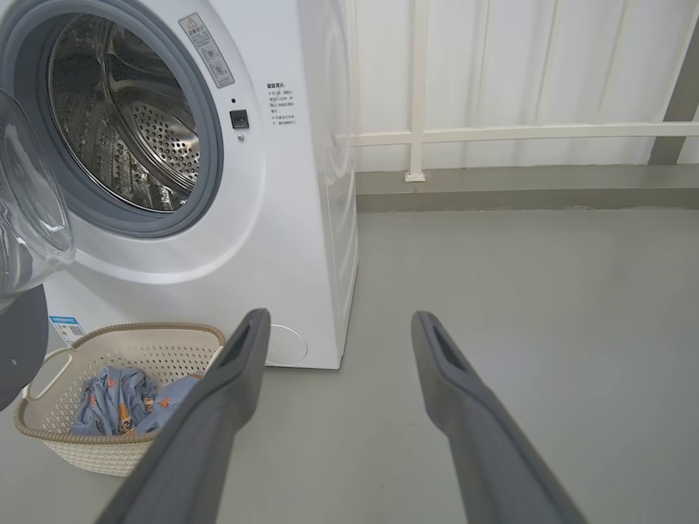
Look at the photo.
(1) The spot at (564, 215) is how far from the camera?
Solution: Somewhere near 115.5 centimeters.
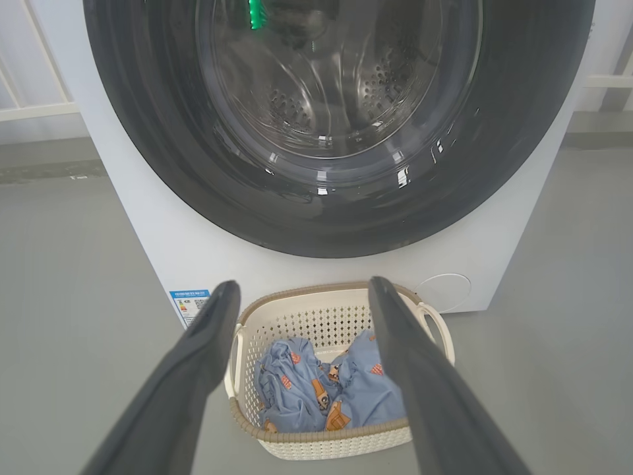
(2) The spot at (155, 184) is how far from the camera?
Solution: Somewhere near 41.1 centimeters.
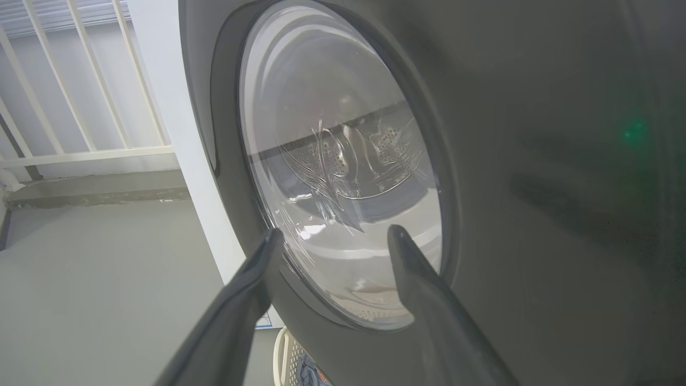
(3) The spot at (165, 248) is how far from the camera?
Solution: Somewhere near 92.6 centimeters.
